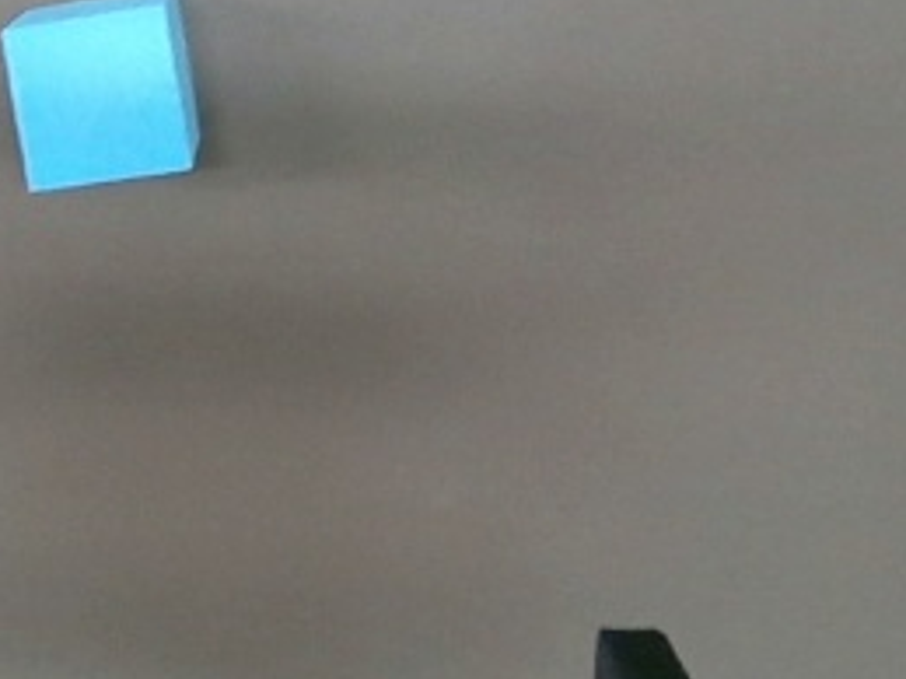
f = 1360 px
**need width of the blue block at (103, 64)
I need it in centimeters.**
6.5 cm

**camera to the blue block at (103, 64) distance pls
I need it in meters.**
0.495 m

